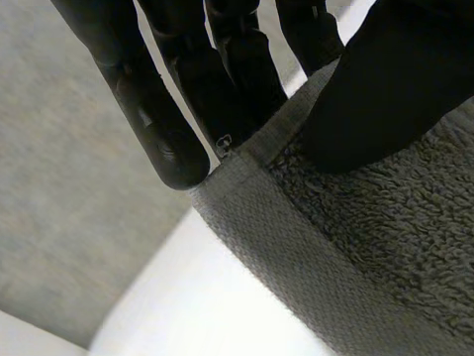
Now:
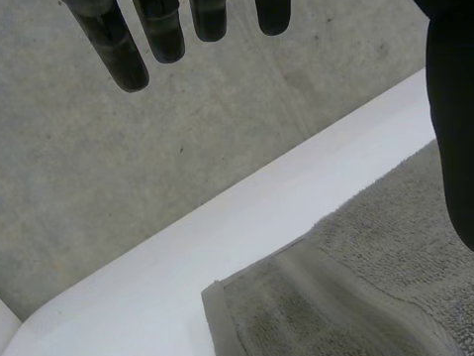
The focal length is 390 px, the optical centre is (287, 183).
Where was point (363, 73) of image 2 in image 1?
out of view
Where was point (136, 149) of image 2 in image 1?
[128, 130]
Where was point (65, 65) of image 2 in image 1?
[11, 62]
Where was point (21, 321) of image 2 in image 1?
[86, 350]
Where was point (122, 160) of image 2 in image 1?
[118, 147]
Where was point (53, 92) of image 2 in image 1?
[12, 98]
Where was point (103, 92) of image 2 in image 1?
[67, 79]
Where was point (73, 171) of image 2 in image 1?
[72, 177]
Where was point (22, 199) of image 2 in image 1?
[31, 227]
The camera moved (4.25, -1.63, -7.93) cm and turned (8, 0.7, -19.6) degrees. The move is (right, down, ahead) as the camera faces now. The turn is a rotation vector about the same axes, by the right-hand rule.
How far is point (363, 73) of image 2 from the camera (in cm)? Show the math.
Match in image 1: out of view, so can't triangulate
Depth by eye ~ 74.3 cm
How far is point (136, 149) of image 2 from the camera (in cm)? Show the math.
Match in image 1: (128, 130)
Lens distortion: small
Without the rotation = (128, 130) rotated by (-8, -0.7, 19.6) degrees = (143, 133)
Shift in y = 133 - 149 = -16 px
Pixels from centre = 133 - 183 = -50 px
Depth = (focal length * move down - pixels from centre * move ahead) / shift = (390 * (-1.63) - (-50) * (-7.93)) / (-16) = (-635.7 - 396.5) / (-16) = -1032.2 / (-16) = 64.5 cm
